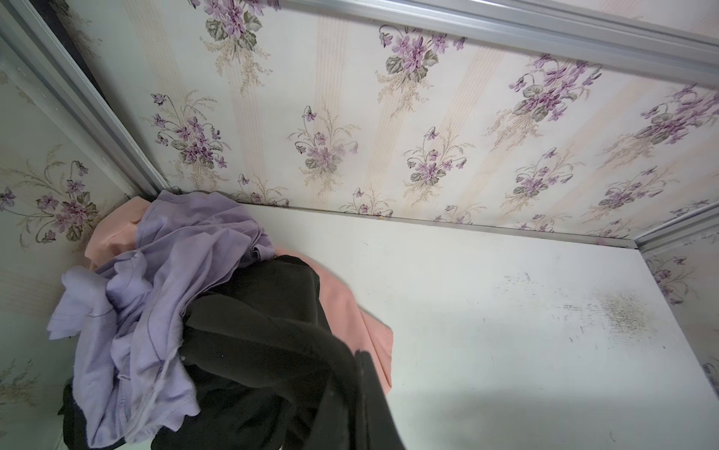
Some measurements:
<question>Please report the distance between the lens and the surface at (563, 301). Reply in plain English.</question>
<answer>The surface at (563, 301) sits 0.545 meters from the camera.</answer>
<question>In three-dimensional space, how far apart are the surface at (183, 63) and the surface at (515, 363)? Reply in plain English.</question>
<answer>Straight-line distance, the surface at (183, 63) to the surface at (515, 363): 0.712 meters.</answer>
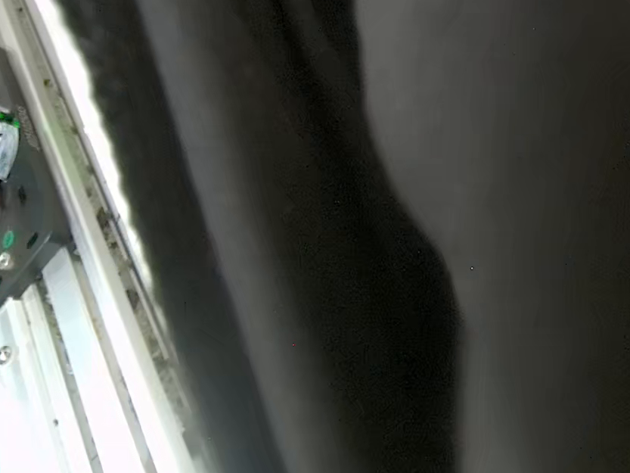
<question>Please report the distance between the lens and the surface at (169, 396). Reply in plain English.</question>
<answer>The surface at (169, 396) sits 0.283 meters from the camera.</answer>
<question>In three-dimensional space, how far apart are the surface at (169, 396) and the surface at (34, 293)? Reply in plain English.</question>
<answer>Straight-line distance, the surface at (169, 396) to the surface at (34, 293): 0.130 meters.</answer>
